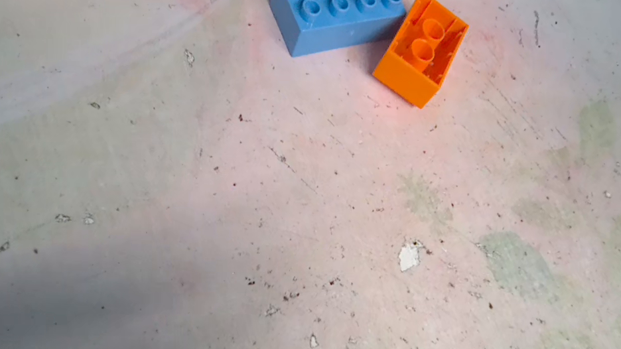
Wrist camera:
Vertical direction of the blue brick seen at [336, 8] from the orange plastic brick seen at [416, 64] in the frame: up
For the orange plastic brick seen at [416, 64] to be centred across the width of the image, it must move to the left.
